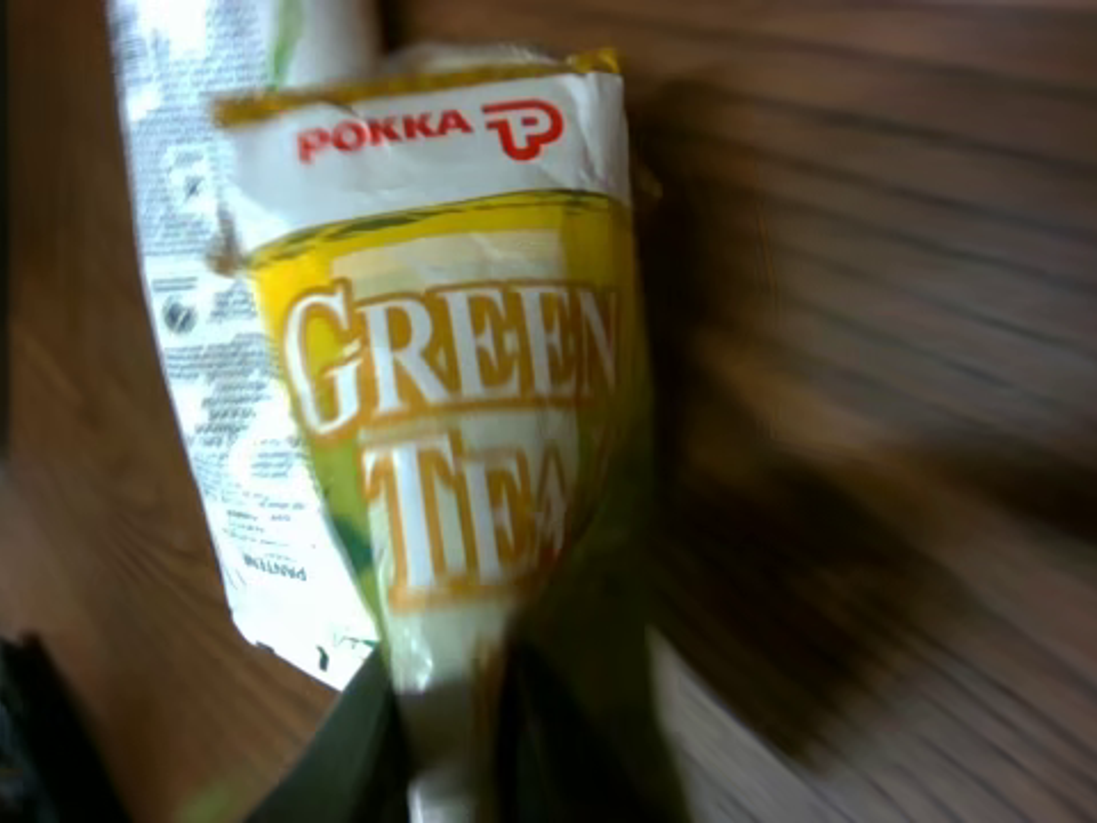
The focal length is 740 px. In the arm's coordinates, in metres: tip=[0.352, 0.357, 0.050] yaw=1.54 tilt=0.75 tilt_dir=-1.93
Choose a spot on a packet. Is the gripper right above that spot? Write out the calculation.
Packet: at (428, 195)
Where the gripper would land: (661, 548)
Offset right in the image ~ -0.006 m
Offset up in the image ~ 0.060 m
Image right, in the arm's axes = (cos(yaw), sin(yaw)) = (cos(1.54), sin(1.54)) = (0.031, 1.000)
Image up, in the arm's axes = (-sin(yaw), cos(yaw)) = (-1.000, 0.031)
Move = offset right * image right + offset up * image up = -0.006 * (0.031, 1.000) + 0.060 * (-1.000, 0.031) = (-0.060, -0.004) m
Goal = tip + move = (0.352, 0.357) + (-0.060, -0.004) = (0.292, 0.353) m
Length of the move = sqrt((-0.060)**2 + (-0.004)**2) = 0.060 m
Lined up (within 0.02 m)? 0.060 >= 0.02, so no
